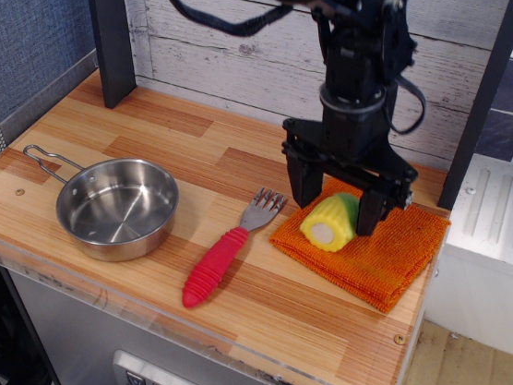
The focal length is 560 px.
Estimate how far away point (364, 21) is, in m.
0.287
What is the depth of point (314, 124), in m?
0.405
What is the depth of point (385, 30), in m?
0.300
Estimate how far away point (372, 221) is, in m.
0.388
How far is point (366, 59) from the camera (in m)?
0.319
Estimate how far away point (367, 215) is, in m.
0.387
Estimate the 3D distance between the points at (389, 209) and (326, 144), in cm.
7.0
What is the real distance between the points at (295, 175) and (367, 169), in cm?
6.4
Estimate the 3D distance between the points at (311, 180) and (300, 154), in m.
0.030
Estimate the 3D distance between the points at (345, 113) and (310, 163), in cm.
7.6
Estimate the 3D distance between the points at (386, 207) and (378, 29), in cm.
12.7
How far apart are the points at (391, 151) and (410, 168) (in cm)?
1.9
